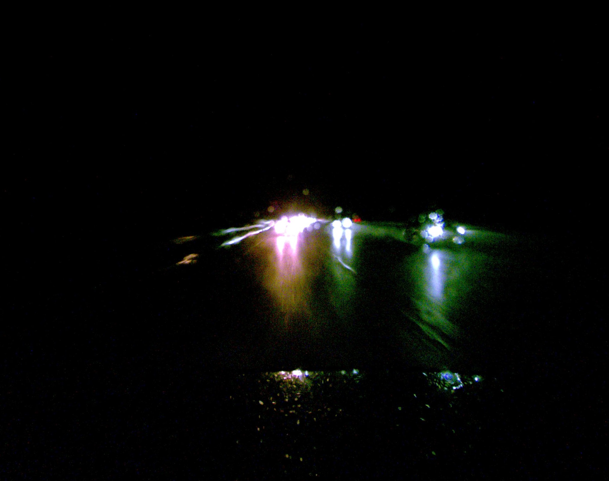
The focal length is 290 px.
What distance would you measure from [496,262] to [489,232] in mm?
13246

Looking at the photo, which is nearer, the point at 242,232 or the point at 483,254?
the point at 483,254

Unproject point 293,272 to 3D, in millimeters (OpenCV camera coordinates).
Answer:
(-366, 1000, 9214)

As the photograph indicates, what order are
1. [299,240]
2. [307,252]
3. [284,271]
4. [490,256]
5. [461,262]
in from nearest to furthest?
[284,271]
[461,262]
[490,256]
[307,252]
[299,240]

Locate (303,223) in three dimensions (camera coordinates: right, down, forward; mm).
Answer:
(-298, -4088, 71752)

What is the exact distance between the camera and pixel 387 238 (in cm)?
2145

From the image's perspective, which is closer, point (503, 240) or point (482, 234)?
point (503, 240)

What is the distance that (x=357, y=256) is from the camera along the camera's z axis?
12.8m

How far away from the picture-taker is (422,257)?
39.8 ft

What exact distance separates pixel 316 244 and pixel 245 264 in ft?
26.0

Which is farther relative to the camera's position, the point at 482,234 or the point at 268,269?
the point at 482,234

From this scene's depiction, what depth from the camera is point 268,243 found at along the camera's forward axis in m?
19.5

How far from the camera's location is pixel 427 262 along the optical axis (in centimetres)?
1069

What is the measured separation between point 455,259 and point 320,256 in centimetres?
518

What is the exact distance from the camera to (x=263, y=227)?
52284mm

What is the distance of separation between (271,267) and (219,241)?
1134 cm

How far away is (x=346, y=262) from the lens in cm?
1097

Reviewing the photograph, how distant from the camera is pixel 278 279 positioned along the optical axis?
8.29 metres

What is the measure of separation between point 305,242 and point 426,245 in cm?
769

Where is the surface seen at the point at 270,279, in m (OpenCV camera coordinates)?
(-0.94, 1.09, 8.21)

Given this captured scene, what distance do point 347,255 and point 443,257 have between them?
3699 millimetres

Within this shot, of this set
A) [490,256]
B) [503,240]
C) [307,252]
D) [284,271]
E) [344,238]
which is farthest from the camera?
[344,238]

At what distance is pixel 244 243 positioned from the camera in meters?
20.3
